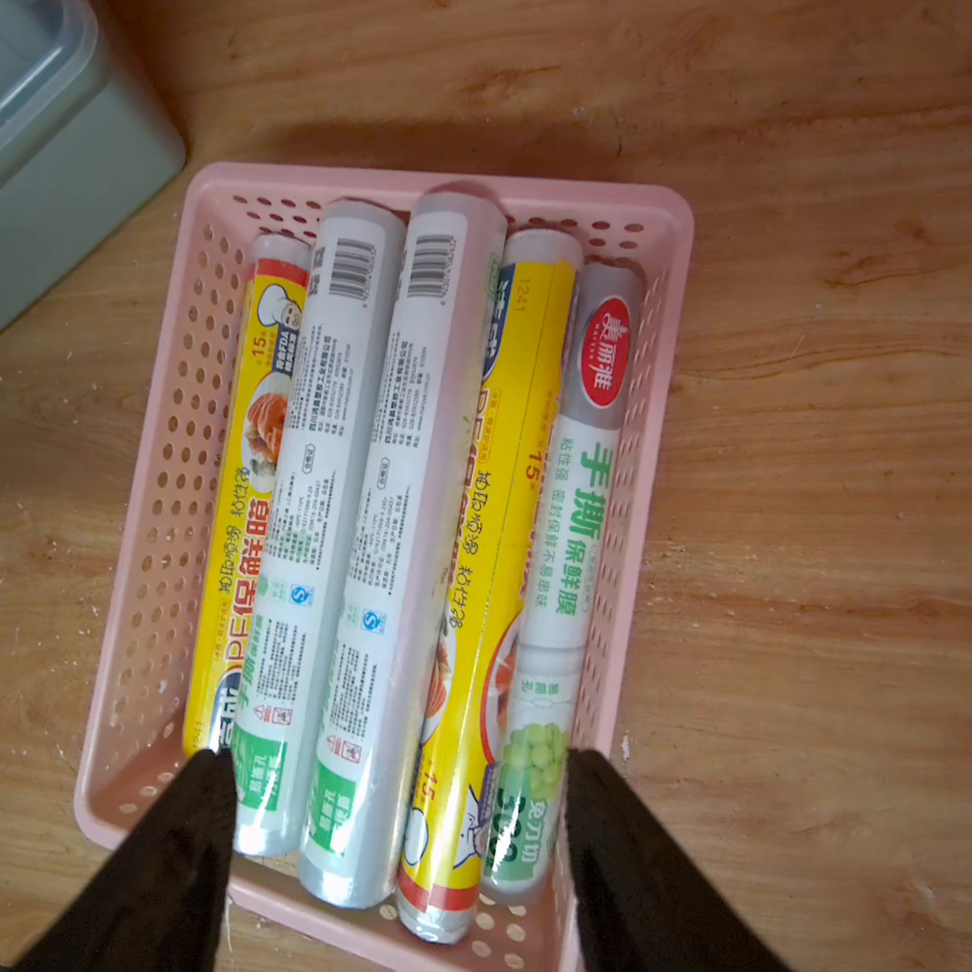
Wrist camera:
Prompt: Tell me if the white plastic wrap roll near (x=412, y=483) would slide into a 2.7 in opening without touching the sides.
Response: yes

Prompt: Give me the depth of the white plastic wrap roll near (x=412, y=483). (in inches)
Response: Approximately 9.8 in.

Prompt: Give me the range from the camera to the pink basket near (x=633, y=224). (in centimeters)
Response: I'd say 25.5 cm.

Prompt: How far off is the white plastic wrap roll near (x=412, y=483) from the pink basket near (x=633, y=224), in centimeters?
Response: ~15.4 cm

